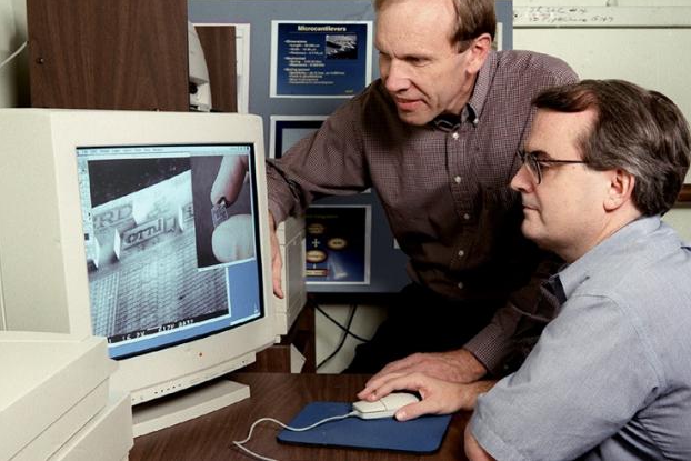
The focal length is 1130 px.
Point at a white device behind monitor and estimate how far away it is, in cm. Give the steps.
Location: (198, 73)
Edge pixels: (189, 21), (203, 111)
Span in pixels = √((203 − 189)² + (111 − 21)²) = 91 px
Actual span ≈ 20.2 cm
Depth = focal length × actual span / span in pixels = 1130 × 20.2 / 91 = 250.8 cm
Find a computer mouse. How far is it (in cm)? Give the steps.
Location: (383, 406)
Edge pixels: (354, 412), (418, 398)
Span in pixels = √((418 − 354)² + (412 − 398)²) = 66 px
Actual span ≈ 11.5 cm
Depth = focal length × actual span / span in pixels = 1130 × 11.5 / 66 = 196.9 cm
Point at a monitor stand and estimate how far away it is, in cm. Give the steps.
Location: (187, 404)
Edge pixels: (133, 422), (249, 387)
Span in pixels = √((249 − 133)² + (422 − 387)²) = 121 px
Actual span ≈ 21.8 cm
Depth = focal length × actual span / span in pixels = 1130 × 21.8 / 121 = 203.6 cm
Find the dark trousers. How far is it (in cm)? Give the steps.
Location: (420, 328)
Edge pixels: (342, 371), (494, 302)
Span in pixels = √((494 − 342)² + (371 − 302)²) = 167 px
Actual span ≈ 41.6 cm
Depth = focal length × actual span / span in pixels = 1130 × 41.6 / 167 = 281.5 cm
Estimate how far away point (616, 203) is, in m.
1.918
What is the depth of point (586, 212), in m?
1.938
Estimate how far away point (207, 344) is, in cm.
204.8
